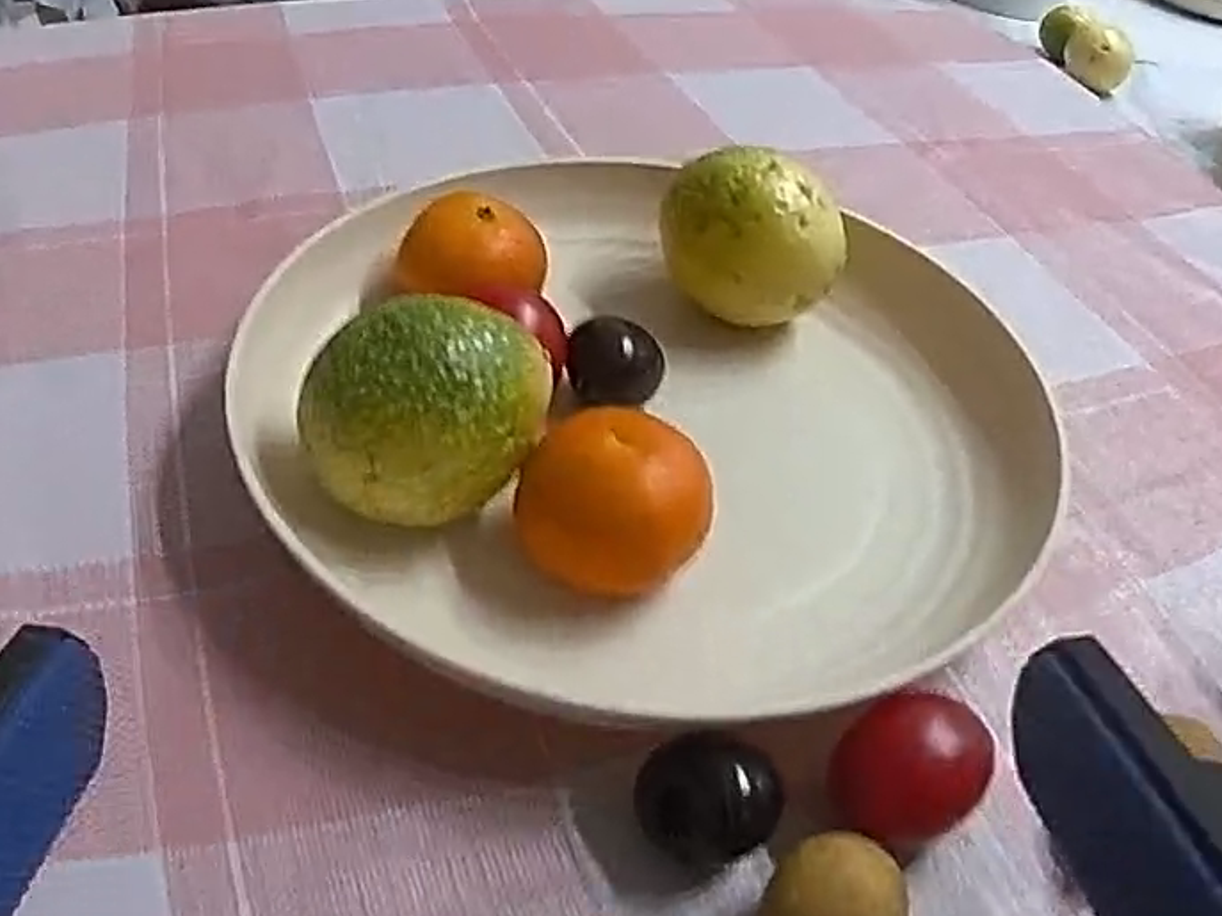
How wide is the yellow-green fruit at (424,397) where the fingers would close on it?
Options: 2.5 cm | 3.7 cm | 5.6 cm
5.6 cm
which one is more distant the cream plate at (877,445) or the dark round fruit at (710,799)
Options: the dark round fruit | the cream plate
the cream plate
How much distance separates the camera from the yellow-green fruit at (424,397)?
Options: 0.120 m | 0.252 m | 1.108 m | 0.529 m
0.252 m
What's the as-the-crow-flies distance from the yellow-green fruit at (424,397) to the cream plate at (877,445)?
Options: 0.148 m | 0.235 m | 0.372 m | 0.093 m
0.148 m
